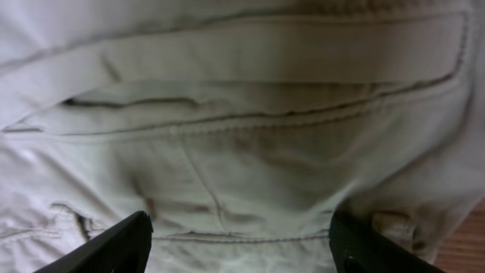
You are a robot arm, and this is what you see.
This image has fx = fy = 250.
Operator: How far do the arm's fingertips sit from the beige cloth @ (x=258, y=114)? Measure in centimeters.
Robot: My estimate: 4.7 centimeters.
